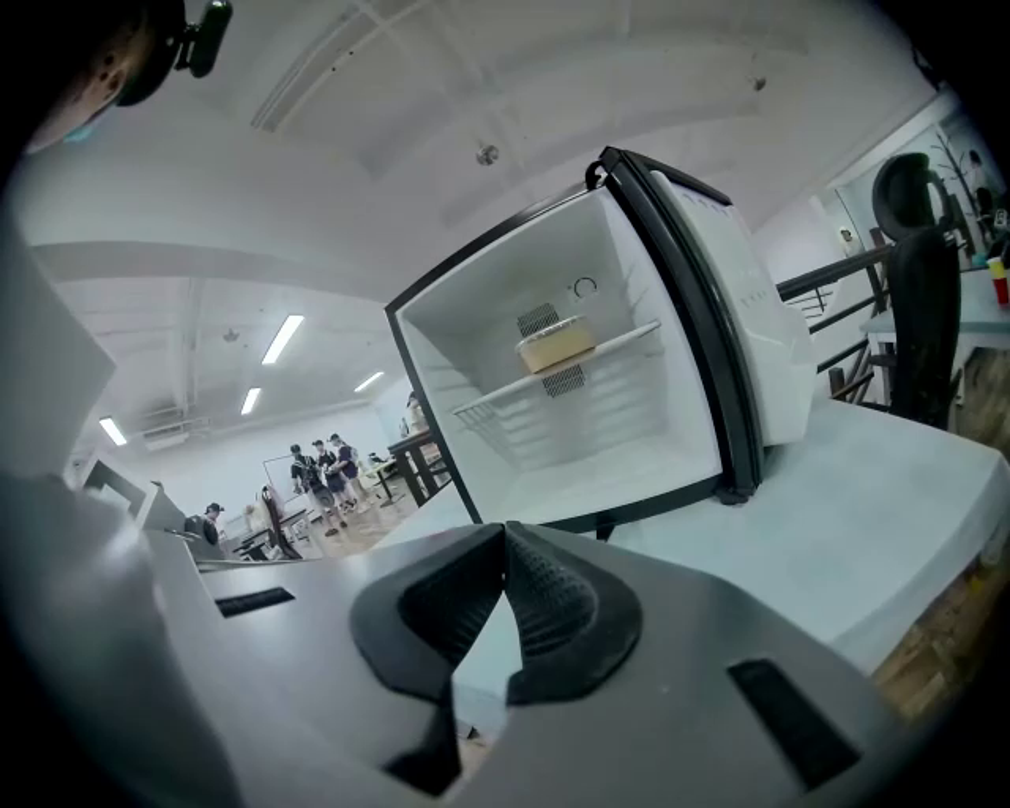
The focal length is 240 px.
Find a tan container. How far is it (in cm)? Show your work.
Location: (554, 343)
Endpoints: (522, 358), (589, 329)
Span in pixels = √((589 - 522)² + (358 - 329)²) = 73 px
Physical span ≈ 9.8 cm
Distance = focal length · physical span / span in pixels = 240 · 9.8 / 73 = 32.2 cm
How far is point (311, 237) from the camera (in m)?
0.990
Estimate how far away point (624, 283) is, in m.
0.349
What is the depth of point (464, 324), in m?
0.499
